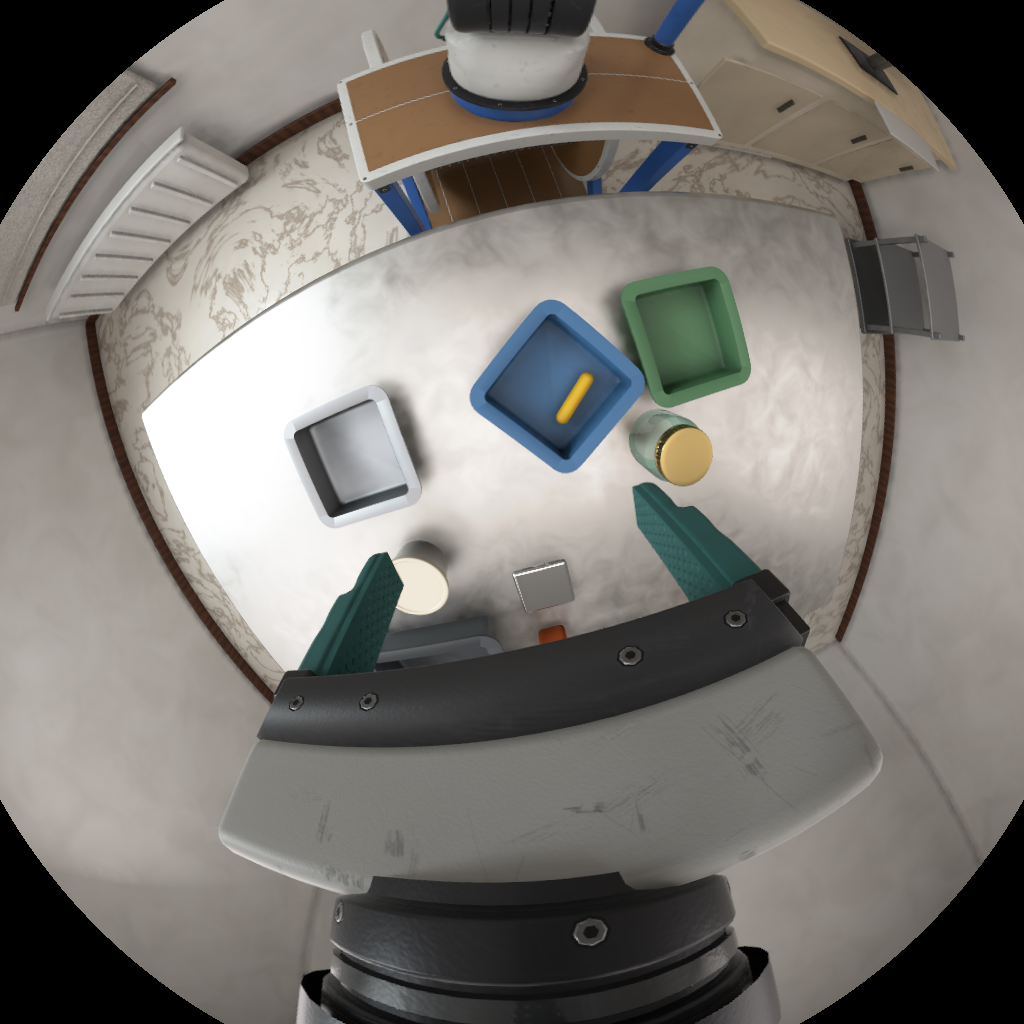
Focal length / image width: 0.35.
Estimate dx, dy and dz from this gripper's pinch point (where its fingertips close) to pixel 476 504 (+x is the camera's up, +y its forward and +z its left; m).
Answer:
(0.023, 0.368, 0.052)

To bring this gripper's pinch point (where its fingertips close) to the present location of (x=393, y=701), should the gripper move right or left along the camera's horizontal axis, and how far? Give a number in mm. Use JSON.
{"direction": "left", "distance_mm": 22}

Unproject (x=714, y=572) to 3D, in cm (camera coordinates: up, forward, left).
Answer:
(-1.6, 8.3, -5.4)

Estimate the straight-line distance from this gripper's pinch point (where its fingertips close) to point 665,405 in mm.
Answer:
364

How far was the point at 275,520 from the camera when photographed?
51.9 cm

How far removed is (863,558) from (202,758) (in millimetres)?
4452

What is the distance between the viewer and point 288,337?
0.40 meters

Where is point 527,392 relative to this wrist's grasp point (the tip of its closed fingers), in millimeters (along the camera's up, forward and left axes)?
(171, 300, -21)

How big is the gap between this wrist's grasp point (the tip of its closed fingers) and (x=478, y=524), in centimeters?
38.5

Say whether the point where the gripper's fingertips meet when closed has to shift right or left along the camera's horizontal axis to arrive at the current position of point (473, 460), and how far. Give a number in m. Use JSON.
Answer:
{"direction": "left", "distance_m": 0.054}

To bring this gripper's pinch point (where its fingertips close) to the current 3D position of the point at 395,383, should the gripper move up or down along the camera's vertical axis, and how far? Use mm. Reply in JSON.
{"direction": "up", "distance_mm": 186}

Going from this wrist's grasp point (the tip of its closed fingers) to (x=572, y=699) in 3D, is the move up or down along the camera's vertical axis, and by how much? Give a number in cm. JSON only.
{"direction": "down", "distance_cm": 1.8}

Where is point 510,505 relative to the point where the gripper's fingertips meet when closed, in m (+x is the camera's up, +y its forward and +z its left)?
(0.021, 0.371, 0.002)

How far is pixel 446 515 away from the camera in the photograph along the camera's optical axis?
0.53 metres

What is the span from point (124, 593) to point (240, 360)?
1882 millimetres

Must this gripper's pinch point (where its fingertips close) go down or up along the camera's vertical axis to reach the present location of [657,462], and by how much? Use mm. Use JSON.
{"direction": "up", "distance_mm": 73}

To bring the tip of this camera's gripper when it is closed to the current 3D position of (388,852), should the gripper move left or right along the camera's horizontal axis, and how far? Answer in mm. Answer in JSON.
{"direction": "left", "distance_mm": 17}

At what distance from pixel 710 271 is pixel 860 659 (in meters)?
3.18

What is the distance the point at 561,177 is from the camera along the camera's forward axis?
2.450ft

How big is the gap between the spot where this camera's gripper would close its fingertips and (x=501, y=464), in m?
0.35
